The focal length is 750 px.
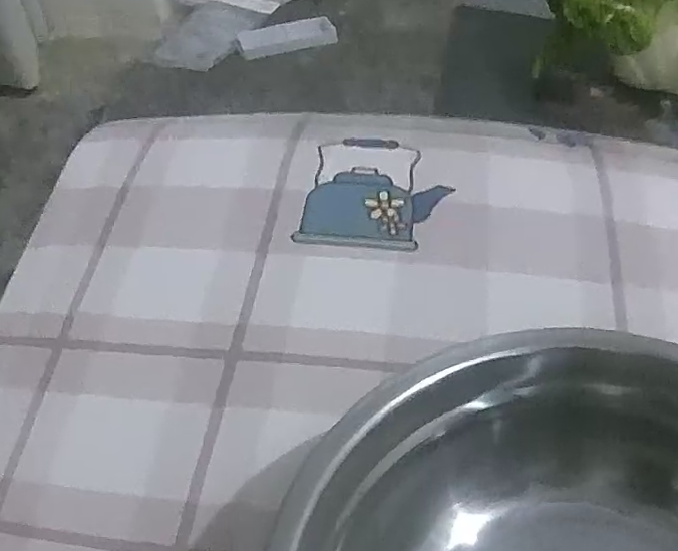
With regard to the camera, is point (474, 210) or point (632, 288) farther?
point (474, 210)

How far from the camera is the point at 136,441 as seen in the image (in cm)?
25.4

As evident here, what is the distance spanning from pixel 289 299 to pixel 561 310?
107 millimetres

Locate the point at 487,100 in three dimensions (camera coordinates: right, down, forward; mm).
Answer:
(98, -118, 483)

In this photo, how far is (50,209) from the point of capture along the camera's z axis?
1.142 feet

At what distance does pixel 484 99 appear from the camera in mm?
483

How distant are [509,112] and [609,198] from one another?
157mm

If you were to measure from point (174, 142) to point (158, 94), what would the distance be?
1.023m

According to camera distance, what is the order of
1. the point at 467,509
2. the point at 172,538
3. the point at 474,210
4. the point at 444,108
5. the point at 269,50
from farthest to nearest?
the point at 269,50
the point at 444,108
the point at 474,210
the point at 172,538
the point at 467,509

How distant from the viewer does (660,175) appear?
347 millimetres

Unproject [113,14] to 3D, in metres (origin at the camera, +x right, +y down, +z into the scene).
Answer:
(-0.466, -0.584, 1.507)

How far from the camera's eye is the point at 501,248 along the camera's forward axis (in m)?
0.312

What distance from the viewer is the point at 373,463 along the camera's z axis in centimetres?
18.1

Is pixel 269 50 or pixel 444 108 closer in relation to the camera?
pixel 444 108

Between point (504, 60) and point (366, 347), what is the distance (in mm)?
323

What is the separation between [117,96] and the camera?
134.1 centimetres

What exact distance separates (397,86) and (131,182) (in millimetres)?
1001

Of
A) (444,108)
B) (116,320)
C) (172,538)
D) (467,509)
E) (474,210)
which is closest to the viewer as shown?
(467,509)

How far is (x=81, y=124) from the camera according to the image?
128.9 cm

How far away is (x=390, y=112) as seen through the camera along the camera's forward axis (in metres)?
1.237

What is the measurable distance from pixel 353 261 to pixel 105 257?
10.9 cm

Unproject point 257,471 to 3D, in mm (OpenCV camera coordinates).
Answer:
(-27, 65, 244)

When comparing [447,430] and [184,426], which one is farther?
[184,426]
